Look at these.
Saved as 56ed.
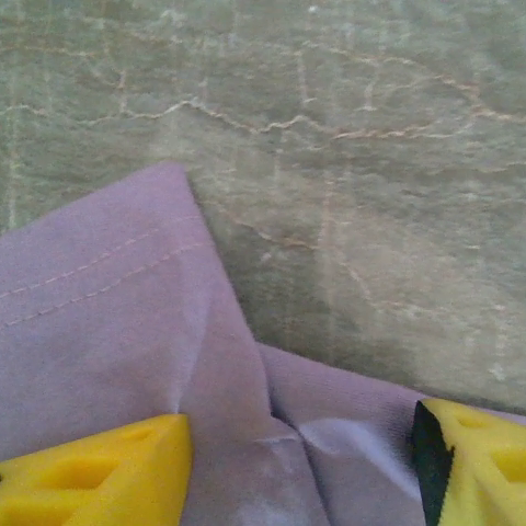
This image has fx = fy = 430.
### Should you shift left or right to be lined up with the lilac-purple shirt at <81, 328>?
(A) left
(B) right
(A) left

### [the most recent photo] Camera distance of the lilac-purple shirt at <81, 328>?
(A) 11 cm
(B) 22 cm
(A) 11 cm

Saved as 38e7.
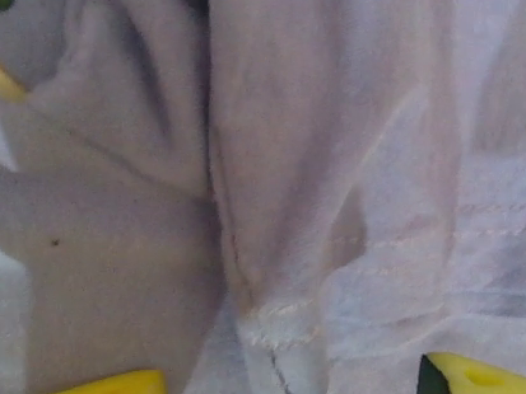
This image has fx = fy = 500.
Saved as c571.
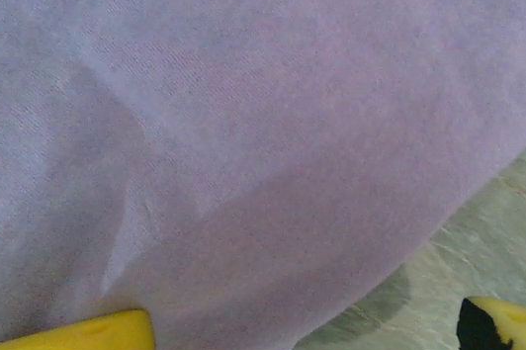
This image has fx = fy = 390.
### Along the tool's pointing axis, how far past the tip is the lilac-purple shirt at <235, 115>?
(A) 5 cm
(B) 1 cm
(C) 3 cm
(C) 3 cm

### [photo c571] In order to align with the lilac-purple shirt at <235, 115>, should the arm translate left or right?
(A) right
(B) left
(B) left

